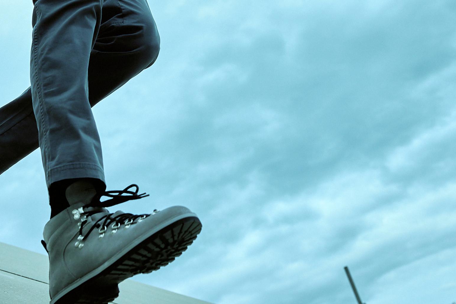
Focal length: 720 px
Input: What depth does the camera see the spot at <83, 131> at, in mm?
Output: ~1296 millimeters
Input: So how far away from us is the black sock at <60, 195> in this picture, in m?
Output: ~1.292 meters
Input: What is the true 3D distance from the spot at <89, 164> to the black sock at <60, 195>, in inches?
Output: ~3.4 inches
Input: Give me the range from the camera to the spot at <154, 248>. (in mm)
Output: ~1160 millimeters
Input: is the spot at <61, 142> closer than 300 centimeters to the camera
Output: yes
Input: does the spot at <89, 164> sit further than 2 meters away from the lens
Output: no
